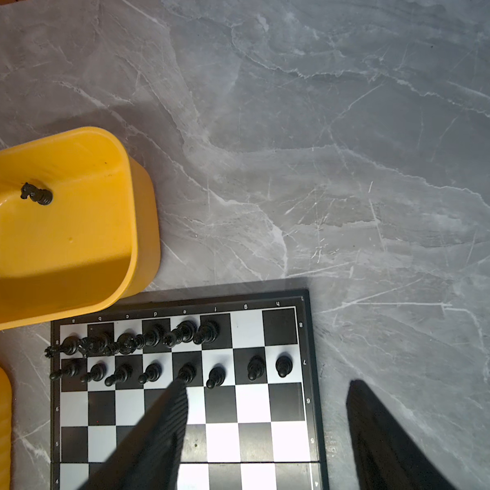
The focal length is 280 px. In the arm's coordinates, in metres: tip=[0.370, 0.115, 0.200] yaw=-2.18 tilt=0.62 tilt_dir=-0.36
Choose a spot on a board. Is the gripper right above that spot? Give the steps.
Board: at (252, 441)
Where the gripper would land: (294, 318)
Error right in the picture ≈ -0.041 m
Error up in the picture ≈ -0.105 m
Picture right, in the arm's axes = (cos(yaw), sin(yaw)) = (cos(-2.18), sin(-2.18)) = (-0.572, -0.820)
Picture up, in the arm's axes = (-sin(yaw), cos(yaw)) = (0.820, -0.572)
Move = error right · picture right + error up · picture up = -0.041 · (-0.572, -0.820) + (-0.105) · (0.820, -0.572) = (-0.063, 0.094) m
New position = tip + move = (0.370, 0.115) + (-0.063, 0.094) = (0.307, 0.209) m
Length of the move = √((-0.063)² + 0.094²) = 0.113 m
Lined up (within 0.02 m)? 0.113 ≥ 0.02, so no
